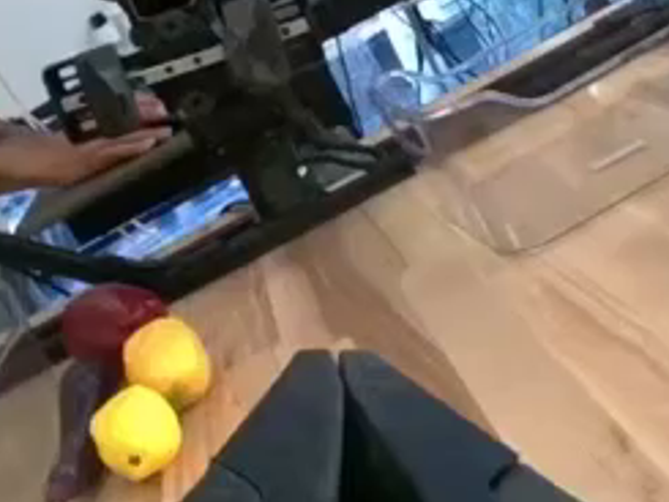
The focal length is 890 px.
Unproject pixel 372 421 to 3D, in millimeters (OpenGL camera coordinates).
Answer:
(3, -16, -86)

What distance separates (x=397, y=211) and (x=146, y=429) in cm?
28.9

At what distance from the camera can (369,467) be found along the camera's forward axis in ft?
0.277

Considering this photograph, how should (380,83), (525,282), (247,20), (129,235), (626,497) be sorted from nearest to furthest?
(626,497)
(525,282)
(247,20)
(380,83)
(129,235)

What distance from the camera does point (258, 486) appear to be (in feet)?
0.233

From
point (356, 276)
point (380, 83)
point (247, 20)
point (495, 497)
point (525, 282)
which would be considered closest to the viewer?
point (495, 497)

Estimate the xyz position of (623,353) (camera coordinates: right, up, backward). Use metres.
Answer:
(0.131, -0.047, -0.418)

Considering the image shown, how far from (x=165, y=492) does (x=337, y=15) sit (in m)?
0.692

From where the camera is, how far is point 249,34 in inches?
22.10

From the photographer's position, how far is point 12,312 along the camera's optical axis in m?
0.824

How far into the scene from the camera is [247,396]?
0.549m

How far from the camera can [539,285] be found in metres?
0.508

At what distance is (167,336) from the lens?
58.4 centimetres

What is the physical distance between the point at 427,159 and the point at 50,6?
104.82 inches

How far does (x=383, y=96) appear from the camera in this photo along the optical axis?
90.5 centimetres

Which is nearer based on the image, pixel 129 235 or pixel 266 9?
pixel 266 9

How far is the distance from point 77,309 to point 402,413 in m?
0.634

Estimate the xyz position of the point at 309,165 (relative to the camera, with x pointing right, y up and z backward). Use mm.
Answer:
(-25, 80, -817)

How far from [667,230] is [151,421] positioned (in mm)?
307

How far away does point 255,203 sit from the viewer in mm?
769

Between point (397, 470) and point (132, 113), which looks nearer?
point (397, 470)

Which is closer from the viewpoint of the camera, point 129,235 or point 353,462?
point 353,462

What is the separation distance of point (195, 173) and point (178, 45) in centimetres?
48.2
